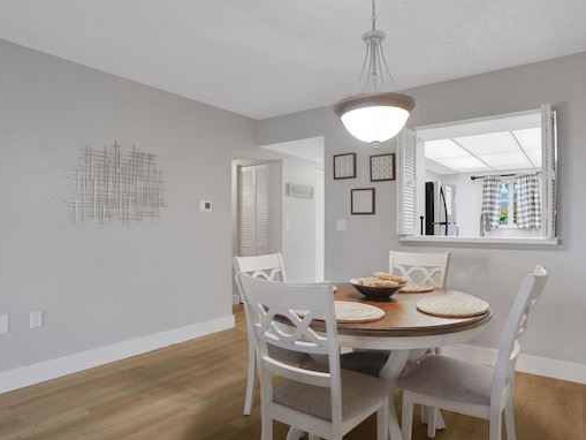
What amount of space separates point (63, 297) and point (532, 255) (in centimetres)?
357

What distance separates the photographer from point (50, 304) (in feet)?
9.58

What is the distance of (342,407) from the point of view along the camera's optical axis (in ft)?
4.61

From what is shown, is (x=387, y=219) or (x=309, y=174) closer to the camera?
(x=387, y=219)

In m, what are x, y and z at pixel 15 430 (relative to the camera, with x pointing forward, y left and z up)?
(2.16, 1.51, -1.15)

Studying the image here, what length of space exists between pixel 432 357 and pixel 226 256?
284 centimetres

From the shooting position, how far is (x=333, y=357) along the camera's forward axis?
1.33 meters

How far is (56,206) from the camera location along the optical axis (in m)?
2.96

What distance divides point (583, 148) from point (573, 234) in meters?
0.62

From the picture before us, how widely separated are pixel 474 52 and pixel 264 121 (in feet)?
8.24

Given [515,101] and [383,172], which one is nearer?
[515,101]

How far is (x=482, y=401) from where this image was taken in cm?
150

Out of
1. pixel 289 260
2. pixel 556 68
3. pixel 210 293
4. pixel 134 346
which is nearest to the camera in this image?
pixel 556 68

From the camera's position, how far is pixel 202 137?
4.06m

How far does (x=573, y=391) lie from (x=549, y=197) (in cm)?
132

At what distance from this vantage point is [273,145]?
183 inches

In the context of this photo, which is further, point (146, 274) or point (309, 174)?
point (309, 174)

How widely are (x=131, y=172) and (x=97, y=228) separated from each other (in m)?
0.58

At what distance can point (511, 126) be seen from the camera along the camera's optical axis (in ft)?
10.8

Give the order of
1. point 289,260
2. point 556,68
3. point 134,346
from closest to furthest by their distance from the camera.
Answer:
point 556,68 < point 134,346 < point 289,260

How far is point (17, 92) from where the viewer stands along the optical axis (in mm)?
2788

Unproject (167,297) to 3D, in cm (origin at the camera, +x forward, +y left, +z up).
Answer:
(371, 118, -74)

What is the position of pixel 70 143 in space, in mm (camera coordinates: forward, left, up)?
(3055, 1700, 585)
